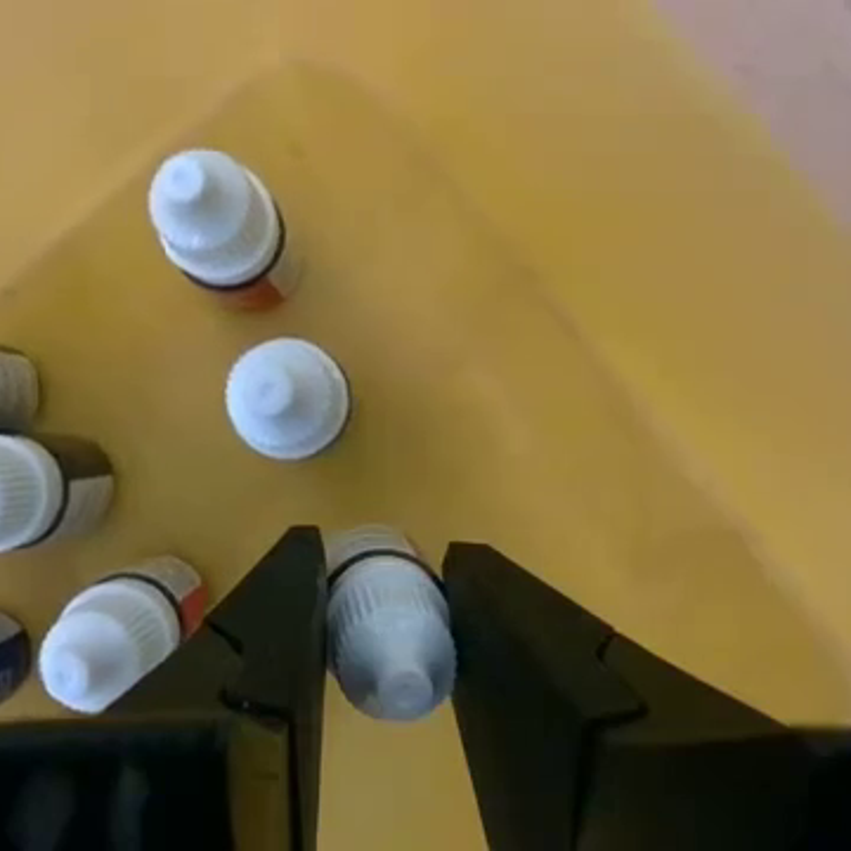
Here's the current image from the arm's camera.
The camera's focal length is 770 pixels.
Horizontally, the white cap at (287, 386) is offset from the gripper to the left.
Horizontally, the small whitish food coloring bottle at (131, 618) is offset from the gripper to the left.
